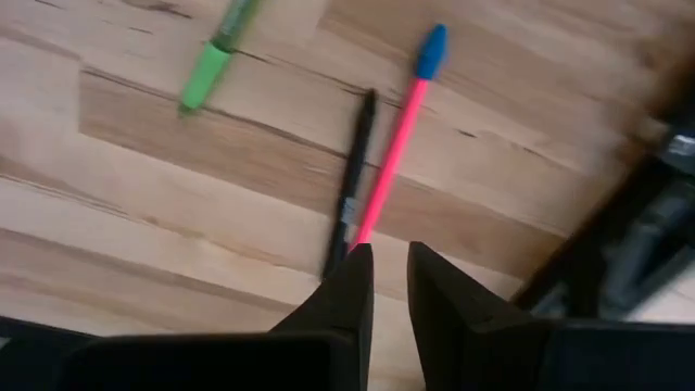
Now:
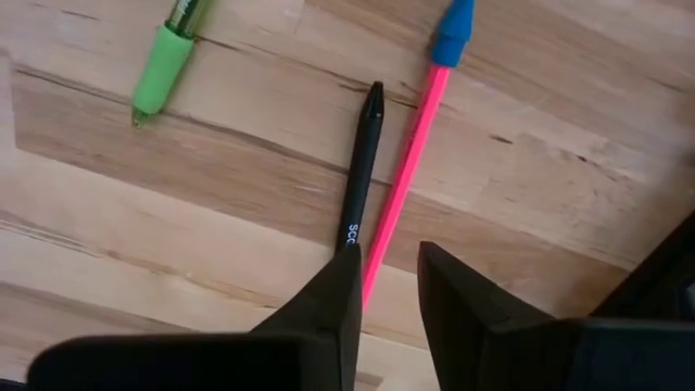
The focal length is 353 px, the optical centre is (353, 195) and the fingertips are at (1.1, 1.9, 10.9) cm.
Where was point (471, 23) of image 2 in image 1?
[445, 48]
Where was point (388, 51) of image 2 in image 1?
[380, 65]
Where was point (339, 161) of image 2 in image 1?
[340, 148]
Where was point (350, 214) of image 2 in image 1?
[347, 190]
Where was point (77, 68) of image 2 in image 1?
[135, 71]
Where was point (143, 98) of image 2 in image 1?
[189, 96]
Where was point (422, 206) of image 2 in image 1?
[404, 185]
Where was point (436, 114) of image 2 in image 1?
[417, 115]
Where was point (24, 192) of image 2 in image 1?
[81, 168]
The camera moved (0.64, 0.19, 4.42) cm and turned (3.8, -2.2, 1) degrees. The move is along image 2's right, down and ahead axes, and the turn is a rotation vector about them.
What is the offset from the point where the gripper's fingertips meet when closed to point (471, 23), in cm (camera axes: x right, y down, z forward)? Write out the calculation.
Same point in image 1: (445, 48)
Lens distortion: small
With the camera's turn undone = (445, 48) rotated by (-3.8, 2.2, -1) degrees = (455, 72)
Disparity in y = 72 − 23 = 49 px
Pixels from centre = 72 − 195 = -123 px
Depth = (focal length × move down − pixels from centre × move ahead) ÷ disparity = (353 × 0.19 − (-123) × 4.42) ÷ 49 = (67.07 − (-543.66)) ÷ 49 = 610.73 ÷ 49 = 12.5 cm
Right of the camera = (x − centre x) × depth ÷ focal length = (471 − 353) × 12.5 ÷ 353 = 4.2 cm
Down from the camera = (y − centre y) × depth ÷ focal length = (23 − 195) × 12.5 ÷ 353 = -6.1 cm
From the fingertips = (right, down, depth) − fingertips = (4.2, -6.1, 12.5) − (1.1, 1.9, 10.9) = (3.1, -8.0, 1.6) cm
Between the fingers? no
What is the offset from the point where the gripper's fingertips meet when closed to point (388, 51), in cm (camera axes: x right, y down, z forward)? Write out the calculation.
Same point in image 1: (380, 65)
Lens distortion: small
With the camera's turn undone = (380, 65) rotated by (-3.8, 2.2, -1) degrees = (391, 90)
Disparity in y = 90 − 51 = 39 px
Pixels from centre = 90 − 195 = -105 px
Depth = (focal length × move down − pixels from centre × move ahead) ÷ disparity = (353 × 0.19 − (-105) × 4.42) ÷ 39 = (67.07 − (-464.1)) ÷ 39 = 531.17 ÷ 39 = 13.6 cm
Right of the camera = (x − centre x) × depth ÷ focal length = (388 − 353) × 13.6 ÷ 353 = 1.3 cm
Down from the camera = (y − centre y) × depth ÷ focal length = (51 − 195) × 13.6 ÷ 353 = -5.5 cm
From the fingertips = (right, down, depth) − fingertips = (1.3, -5.5, 13.6) − (1.1, 1.9, 10.9) = (0.2, -7.4, 2.7) cm
Between the fingers? no
